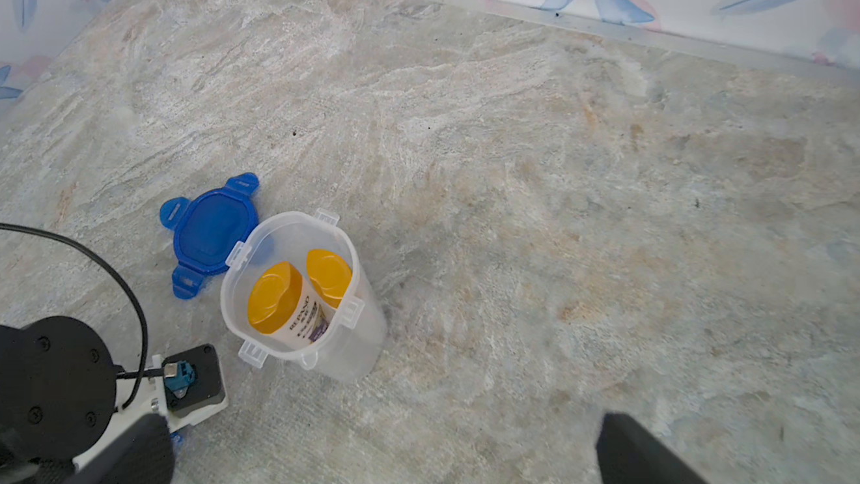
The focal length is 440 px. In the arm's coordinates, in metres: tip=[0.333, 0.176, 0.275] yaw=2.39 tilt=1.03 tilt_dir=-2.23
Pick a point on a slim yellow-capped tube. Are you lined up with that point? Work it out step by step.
Slim yellow-capped tube: at (330, 273)
Where the gripper would land, going straight down: (449, 469)
Offset right in the picture ≈ -0.062 m
Offset up in the picture ≈ 0.095 m
Picture right, in the arm's axes = (cos(yaw), sin(yaw)) = (cos(2.39), sin(2.39)) = (-0.731, 0.683)
Picture up, in the arm's axes = (-sin(yaw), cos(yaw)) = (-0.683, -0.731)
Move = offset right × picture right + offset up × picture up = -0.062 × (-0.731, 0.683) + 0.095 × (-0.683, -0.731) = (-0.020, -0.112) m
Target = tip + move = (0.333, 0.176) + (-0.020, -0.112) = (0.313, 0.064) m
Distance to move = √((-0.020)² + (-0.112)²) = 0.114 m
Lined up (within 0.02 m)? 0.114 ≥ 0.02, so no
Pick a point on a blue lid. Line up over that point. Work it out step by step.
Blue lid: at (206, 237)
Where the gripper would land, going straight down: (449, 469)
Offset right in the picture ≈ -0.227 m
Offset up in the picture ≈ 0.184 m
Picture right, in the arm's axes = (cos(yaw), sin(yaw)) = (cos(2.39), sin(2.39)) = (-0.731, 0.683)
Picture up, in the arm's axes = (-sin(yaw), cos(yaw)) = (-0.683, -0.731)
Move = offset right × picture right + offset up × picture up = -0.227 × (-0.731, 0.683) + 0.184 × (-0.683, -0.731) = (0.040, -0.290) m
Target = tip + move = (0.333, 0.176) + (0.040, -0.290) = (0.373, -0.114) m
Distance to move = √(0.040² + (-0.290)²) = 0.293 m
Already lined up (within 0.02 m)? 0.293 ≥ 0.02, so no
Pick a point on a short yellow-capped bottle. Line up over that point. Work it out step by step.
Short yellow-capped bottle: at (278, 299)
Where the gripper would land, going straight down: (449, 469)
Offset right in the picture ≈ -0.094 m
Offset up in the picture ≈ 0.082 m
Picture right, in the arm's axes = (cos(yaw), sin(yaw)) = (cos(2.39), sin(2.39)) = (-0.731, 0.683)
Picture up, in the arm's axes = (-sin(yaw), cos(yaw)) = (-0.683, -0.731)
Move = offset right × picture right + offset up × picture up = -0.094 × (-0.731, 0.683) + 0.082 × (-0.683, -0.731) = (0.013, -0.124) m
Target = tip + move = (0.333, 0.176) + (0.013, -0.124) = (0.346, 0.052) m
Distance to move = √(0.013² + (-0.124)²) = 0.125 m
Already lined up (within 0.02 m)? 0.125 ≥ 0.02, so no
